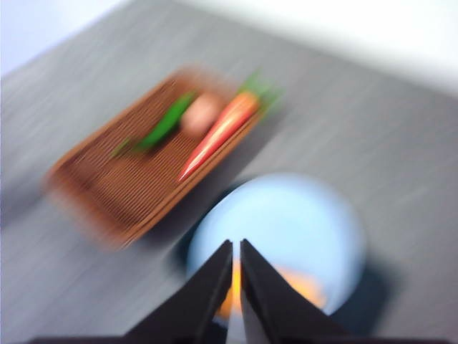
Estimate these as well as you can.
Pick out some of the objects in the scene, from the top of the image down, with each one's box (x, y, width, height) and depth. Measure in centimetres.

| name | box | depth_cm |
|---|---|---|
| brown tray | [47, 69, 213, 179] | 49.4 |
| orange carrot | [178, 91, 82, 90] | 48.6 |
| green chili pepper | [112, 92, 83, 64] | 55.0 |
| brown egg | [180, 93, 43, 45] | 53.6 |
| light blue plate | [187, 173, 177, 141] | 45.3 |

